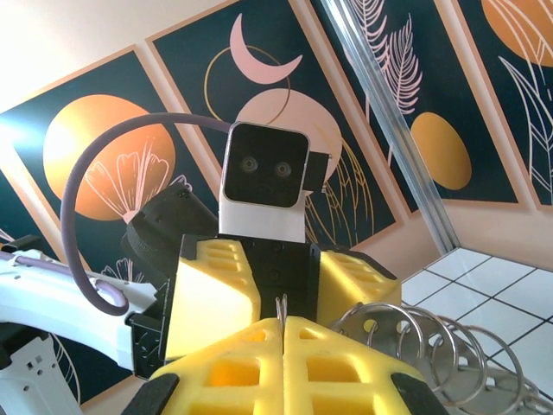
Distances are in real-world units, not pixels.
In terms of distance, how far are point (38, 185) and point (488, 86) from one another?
846 mm

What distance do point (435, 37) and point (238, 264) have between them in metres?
0.614

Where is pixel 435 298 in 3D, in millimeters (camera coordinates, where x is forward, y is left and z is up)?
(651, -306, -168)

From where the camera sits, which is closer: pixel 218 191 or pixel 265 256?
pixel 265 256

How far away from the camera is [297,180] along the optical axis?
0.187 m

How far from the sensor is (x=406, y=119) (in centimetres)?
76.6

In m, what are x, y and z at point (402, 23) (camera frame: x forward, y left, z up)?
(0.624, -0.233, 0.345)

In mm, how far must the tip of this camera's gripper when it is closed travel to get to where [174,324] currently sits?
40

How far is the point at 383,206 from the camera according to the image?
0.818m

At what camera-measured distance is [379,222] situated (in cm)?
81.9

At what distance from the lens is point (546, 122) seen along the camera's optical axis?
1.541ft

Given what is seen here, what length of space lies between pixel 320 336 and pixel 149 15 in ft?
2.651

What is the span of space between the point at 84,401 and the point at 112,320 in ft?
2.064

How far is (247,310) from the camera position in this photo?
98mm

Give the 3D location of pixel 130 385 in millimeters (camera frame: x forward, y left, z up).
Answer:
(753, 324, -387)

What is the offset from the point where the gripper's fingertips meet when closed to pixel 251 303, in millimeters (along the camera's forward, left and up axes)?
(5, 9, 8)

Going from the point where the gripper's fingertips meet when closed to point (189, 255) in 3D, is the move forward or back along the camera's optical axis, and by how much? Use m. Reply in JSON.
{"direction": "forward", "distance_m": 0.032}

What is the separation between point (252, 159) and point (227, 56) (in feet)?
2.103

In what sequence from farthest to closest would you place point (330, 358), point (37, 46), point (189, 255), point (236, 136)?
point (37, 46)
point (236, 136)
point (189, 255)
point (330, 358)

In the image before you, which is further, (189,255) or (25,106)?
(25,106)

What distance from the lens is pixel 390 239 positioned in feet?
2.709

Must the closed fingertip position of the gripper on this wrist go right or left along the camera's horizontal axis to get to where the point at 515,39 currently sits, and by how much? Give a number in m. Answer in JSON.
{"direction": "right", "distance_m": 0.317}

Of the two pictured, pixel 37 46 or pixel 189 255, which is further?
pixel 37 46

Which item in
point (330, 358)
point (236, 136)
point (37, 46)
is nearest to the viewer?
point (330, 358)

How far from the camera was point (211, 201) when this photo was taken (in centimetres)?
75.5

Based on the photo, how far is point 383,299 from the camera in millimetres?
115

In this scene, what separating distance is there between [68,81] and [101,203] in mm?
254
